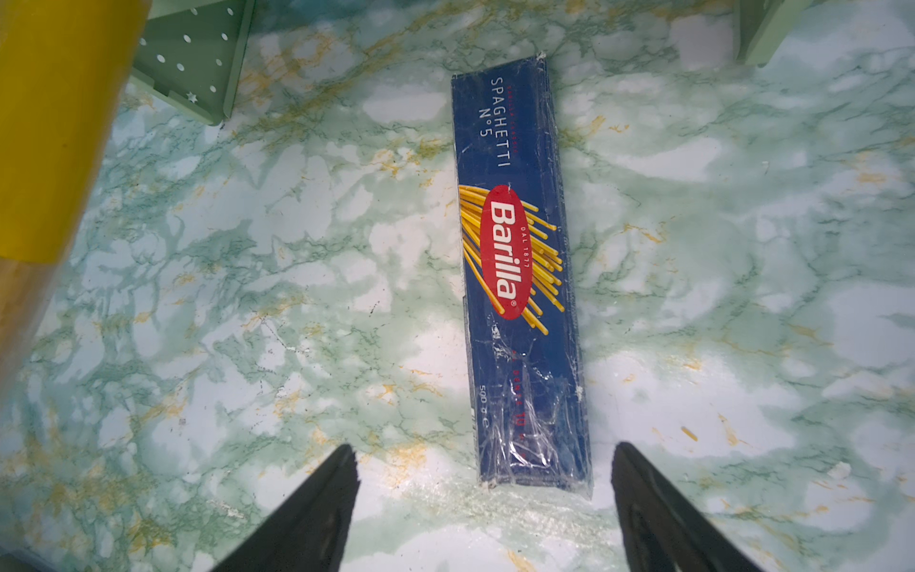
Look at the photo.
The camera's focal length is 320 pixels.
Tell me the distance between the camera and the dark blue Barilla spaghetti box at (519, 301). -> Approx. 19 cm.
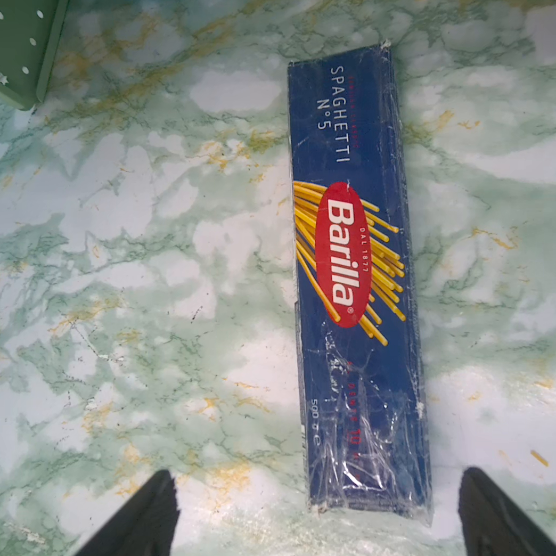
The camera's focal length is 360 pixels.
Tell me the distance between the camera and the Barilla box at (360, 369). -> Approx. 19 cm.
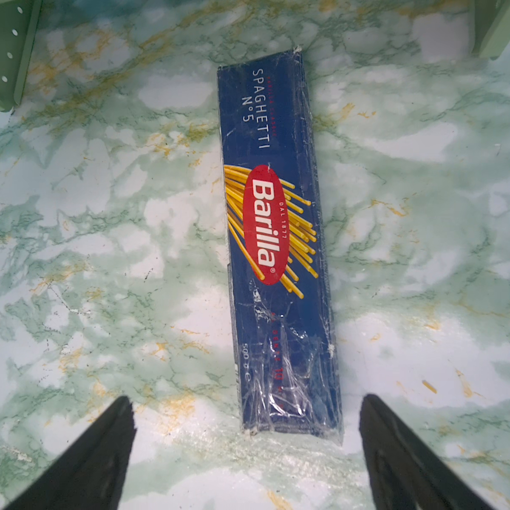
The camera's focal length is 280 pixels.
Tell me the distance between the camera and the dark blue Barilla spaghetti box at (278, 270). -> Approx. 19 cm.
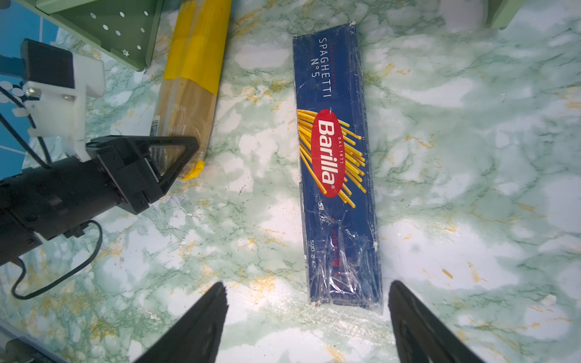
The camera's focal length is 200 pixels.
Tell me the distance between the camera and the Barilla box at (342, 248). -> Approx. 18 cm.
